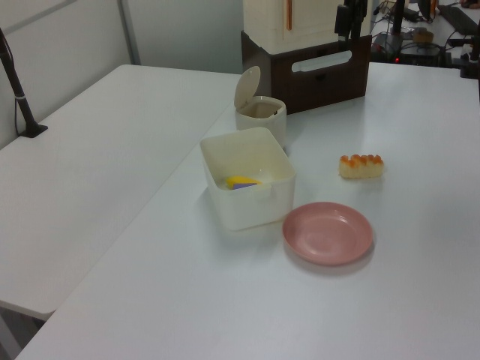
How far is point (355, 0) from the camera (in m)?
1.02
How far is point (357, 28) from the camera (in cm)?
111.3
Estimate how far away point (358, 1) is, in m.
1.04
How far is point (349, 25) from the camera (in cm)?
102.8
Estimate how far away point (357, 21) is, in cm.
110.5
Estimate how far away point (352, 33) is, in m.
1.13
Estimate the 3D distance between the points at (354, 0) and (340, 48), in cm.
10.5
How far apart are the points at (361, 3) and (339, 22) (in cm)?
8.9
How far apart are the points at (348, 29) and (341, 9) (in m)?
0.05
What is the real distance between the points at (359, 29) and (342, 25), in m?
0.09
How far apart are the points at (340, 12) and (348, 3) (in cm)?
3.3
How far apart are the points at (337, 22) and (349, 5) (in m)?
0.04
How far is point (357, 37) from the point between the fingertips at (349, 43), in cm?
4.3
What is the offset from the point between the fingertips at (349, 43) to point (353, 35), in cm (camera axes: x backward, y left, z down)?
-2.8, -1.8, -2.9
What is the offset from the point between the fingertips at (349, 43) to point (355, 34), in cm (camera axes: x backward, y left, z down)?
-2.4, -2.2, -2.9
